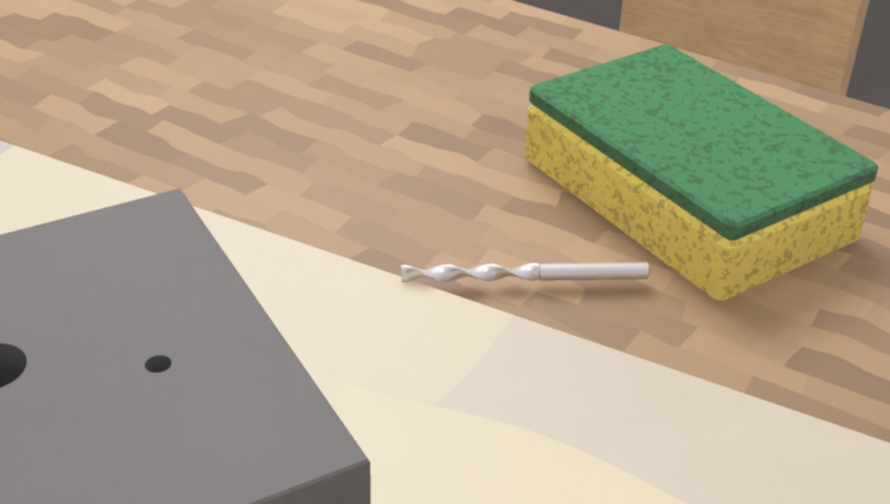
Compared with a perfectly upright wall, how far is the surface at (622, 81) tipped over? approximately 90 deg
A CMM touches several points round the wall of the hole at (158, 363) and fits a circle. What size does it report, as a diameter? approximately 0.5 centimeters
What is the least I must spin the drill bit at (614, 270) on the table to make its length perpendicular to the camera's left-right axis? approximately 86 deg
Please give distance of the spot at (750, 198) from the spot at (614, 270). approximately 4.1 centimeters
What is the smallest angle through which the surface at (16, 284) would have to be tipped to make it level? approximately 0 deg
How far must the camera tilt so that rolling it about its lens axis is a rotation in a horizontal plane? approximately 54 deg
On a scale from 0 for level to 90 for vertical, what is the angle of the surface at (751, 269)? approximately 90 deg
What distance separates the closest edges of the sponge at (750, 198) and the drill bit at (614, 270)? approximately 0.9 centimeters
